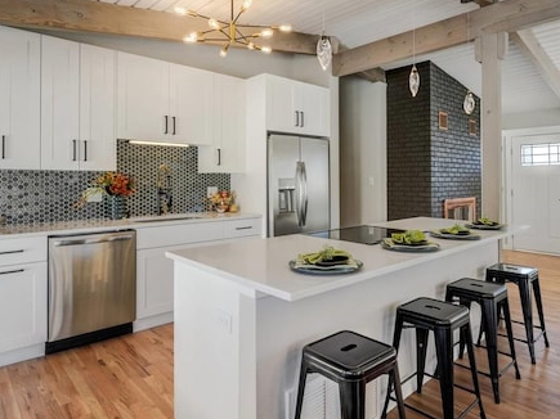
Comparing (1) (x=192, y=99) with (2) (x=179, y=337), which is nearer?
(2) (x=179, y=337)

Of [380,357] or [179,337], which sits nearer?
[380,357]

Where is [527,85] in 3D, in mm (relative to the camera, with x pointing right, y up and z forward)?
(3651, 1835, 5468)

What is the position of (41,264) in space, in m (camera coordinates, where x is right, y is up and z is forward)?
(-1.72, -0.39, 3.00)

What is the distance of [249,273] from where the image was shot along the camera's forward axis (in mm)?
1661

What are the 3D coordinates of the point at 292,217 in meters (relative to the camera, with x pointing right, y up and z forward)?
(0.16, -0.09, 4.50)

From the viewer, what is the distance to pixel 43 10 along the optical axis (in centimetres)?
310

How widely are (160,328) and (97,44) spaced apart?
268 centimetres

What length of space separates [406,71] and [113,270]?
4.55m

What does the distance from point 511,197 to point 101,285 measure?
662 cm

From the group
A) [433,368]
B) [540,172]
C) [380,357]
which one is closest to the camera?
[380,357]

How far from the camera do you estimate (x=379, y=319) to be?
2219 millimetres

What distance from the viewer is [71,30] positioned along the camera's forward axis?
3.30m

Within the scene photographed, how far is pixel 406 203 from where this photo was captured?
5579 mm

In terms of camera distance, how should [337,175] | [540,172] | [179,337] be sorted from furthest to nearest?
[540,172] > [337,175] > [179,337]

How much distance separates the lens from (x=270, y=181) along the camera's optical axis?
14.0ft

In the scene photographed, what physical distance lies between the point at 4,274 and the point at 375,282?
252 centimetres

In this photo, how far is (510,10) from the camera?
337 centimetres

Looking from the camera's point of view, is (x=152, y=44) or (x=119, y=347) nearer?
(x=119, y=347)

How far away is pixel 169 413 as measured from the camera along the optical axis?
2.32 metres

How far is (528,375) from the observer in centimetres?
261

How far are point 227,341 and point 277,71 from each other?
4066mm

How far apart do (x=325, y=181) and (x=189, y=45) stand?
2190 mm
